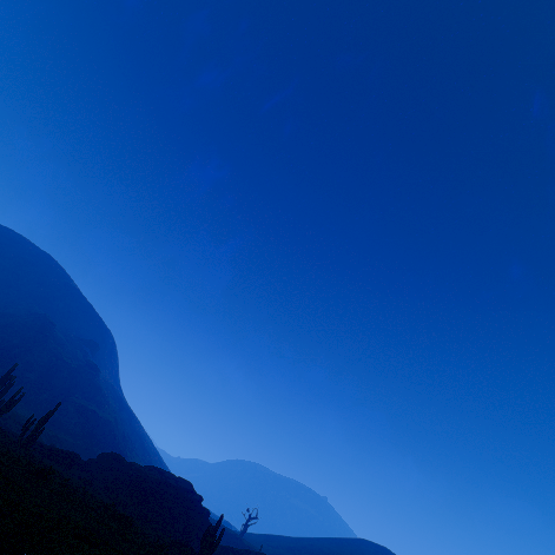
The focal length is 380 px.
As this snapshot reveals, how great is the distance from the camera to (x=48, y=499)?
10.6 m

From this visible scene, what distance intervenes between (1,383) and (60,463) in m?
10.9

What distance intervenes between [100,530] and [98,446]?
62766mm

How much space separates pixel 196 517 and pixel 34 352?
53095 millimetres

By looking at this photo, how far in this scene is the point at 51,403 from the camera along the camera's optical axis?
207 feet

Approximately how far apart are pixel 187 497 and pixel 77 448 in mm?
34152

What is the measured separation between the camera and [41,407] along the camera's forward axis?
201ft

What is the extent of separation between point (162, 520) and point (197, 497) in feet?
16.5

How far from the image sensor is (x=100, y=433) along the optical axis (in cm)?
6646

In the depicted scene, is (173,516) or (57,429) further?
(57,429)

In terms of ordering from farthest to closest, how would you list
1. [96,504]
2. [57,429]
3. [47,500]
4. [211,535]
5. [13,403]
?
1. [57,429]
2. [13,403]
3. [211,535]
4. [96,504]
5. [47,500]

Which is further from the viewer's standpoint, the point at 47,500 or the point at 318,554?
the point at 318,554

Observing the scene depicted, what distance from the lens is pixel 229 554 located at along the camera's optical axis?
136 ft

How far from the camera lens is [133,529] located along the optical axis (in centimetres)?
1711

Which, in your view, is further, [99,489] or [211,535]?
[99,489]

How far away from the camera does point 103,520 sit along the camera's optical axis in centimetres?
1418

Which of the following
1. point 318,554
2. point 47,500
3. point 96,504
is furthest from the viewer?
point 318,554

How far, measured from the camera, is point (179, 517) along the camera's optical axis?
113 ft

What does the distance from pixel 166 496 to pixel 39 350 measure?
5387 cm

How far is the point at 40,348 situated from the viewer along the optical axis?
72.7 meters

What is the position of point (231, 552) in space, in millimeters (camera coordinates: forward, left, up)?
(42130, 5363, -31900)

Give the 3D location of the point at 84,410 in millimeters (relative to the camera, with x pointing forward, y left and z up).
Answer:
(66483, 36065, -24932)

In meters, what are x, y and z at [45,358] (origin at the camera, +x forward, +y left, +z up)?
(71.13, 46.50, -16.37)
